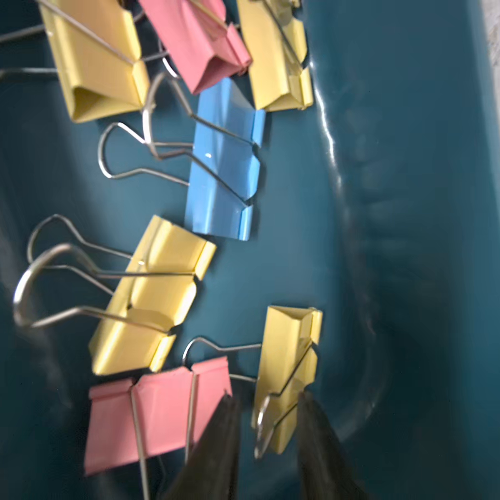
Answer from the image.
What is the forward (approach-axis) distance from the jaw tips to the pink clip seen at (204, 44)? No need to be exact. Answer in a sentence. In the gripper's forward direction, the gap from the tips to the pink clip seen at (204, 44) measures 5 cm.
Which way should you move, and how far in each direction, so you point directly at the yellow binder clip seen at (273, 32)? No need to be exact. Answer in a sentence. Lining the jaws up with the yellow binder clip seen at (273, 32) requires a translation of 0 cm right and 11 cm up.
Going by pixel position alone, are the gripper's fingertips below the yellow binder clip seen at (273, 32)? Yes.
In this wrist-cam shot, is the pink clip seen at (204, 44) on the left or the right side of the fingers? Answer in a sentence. To reach the pink clip seen at (204, 44), the hand has to go left.
